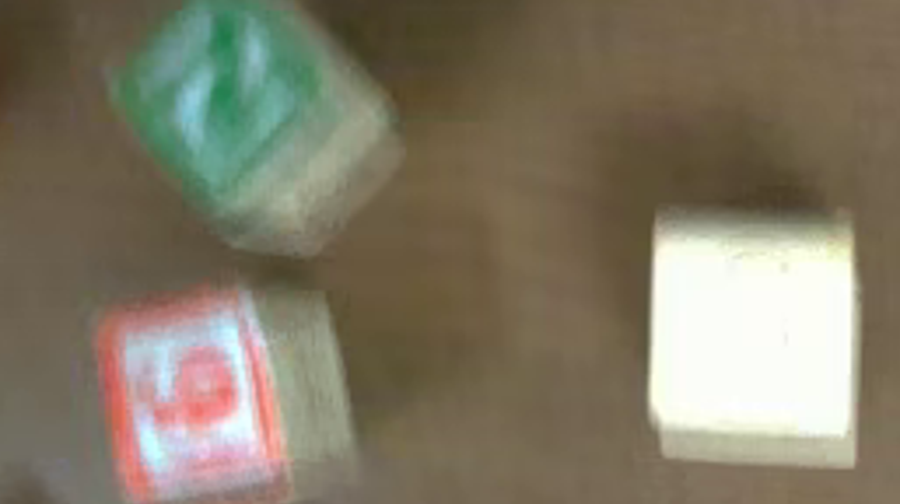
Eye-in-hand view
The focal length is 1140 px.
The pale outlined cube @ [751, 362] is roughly 0.031 m across.
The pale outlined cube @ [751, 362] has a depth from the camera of 0.177 m.
